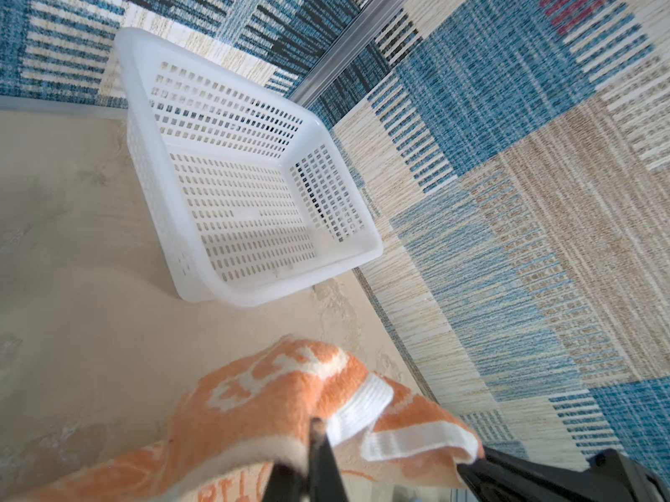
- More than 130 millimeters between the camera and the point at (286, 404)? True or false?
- false
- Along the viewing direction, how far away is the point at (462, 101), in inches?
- 19.0 inches
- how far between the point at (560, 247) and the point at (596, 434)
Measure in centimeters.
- 32.0 centimeters
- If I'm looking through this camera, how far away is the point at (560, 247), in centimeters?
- 48.7 centimeters
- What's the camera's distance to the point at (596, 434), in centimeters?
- 54.7 centimeters
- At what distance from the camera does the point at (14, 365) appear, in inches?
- 6.6 inches
